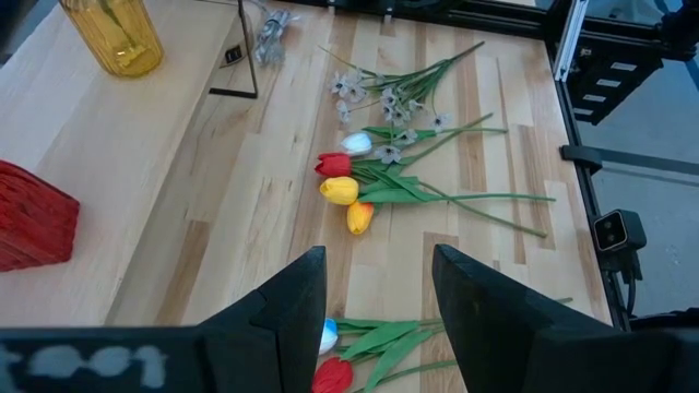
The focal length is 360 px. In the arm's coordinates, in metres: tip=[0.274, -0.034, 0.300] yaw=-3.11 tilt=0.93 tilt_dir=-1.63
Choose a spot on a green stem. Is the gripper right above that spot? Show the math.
Green stem: at (440, 365)
Going straight down, the gripper lands at: (330, 375)
Gap right in the image ≈ 0.122 m
Gap up in the image ≈ 0.014 m
Image right, in the arm's axes = (cos(yaw), sin(yaw)) = (cos(-3.11), sin(-3.11)) = (-1.000, -0.032)
Image up, in the arm's axes = (-sin(yaw), cos(yaw)) = (0.032, -1.000)
Move = gap right × image right + gap up × image up = 0.122 × (-1.000, -0.032) + 0.014 × (0.032, -1.000) = (-0.122, -0.018) m
Goal = tip + move = (0.274, -0.034) + (-0.122, -0.018) = (0.152, -0.052) m
Length of the move = √((-0.122)² + (-0.018)²) = 0.123 m
Lined up (within 0.02 m)? 0.123 ≥ 0.02, so no
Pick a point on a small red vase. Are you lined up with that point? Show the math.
Small red vase: at (37, 207)
Going straight down, the gripper lands at: (330, 375)
Gap right in the image ≈ -0.210 m
Gap up in the image ≈ 0.083 m
Image right, in the arm's axes = (cos(yaw), sin(yaw)) = (cos(-3.11), sin(-3.11)) = (-1.000, -0.032)
Image up, in the arm's axes = (-sin(yaw), cos(yaw)) = (0.032, -1.000)
Move = gap right × image right + gap up × image up = -0.210 × (-1.000, -0.032) + 0.083 × (0.032, -1.000) = (0.213, -0.076) m
Goal = tip + move = (0.274, -0.034) + (0.213, -0.076) = (0.487, -0.110) m
Length of the move = √(0.213² + (-0.076)²) = 0.226 m
Lined up (within 0.02 m)? 0.226 ≥ 0.02, so no
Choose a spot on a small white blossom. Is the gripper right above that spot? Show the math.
Small white blossom: at (387, 153)
Going straight down, the gripper lands at: (330, 375)
Gap right in the image ≈ 0.069 m
Gap up in the image ≈ 0.273 m
Image right, in the arm's axes = (cos(yaw), sin(yaw)) = (cos(-3.11), sin(-3.11)) = (-1.000, -0.032)
Image up, in the arm's axes = (-sin(yaw), cos(yaw)) = (0.032, -1.000)
Move = gap right × image right + gap up × image up = 0.069 × (-1.000, -0.032) + 0.273 × (0.032, -1.000) = (-0.060, -0.275) m
Goal = tip + move = (0.274, -0.034) + (-0.060, -0.275) = (0.214, -0.309) m
Length of the move = √((-0.060)² + (-0.275)²) = 0.281 m
Lined up (within 0.02 m)? 0.281 ≥ 0.02, so no
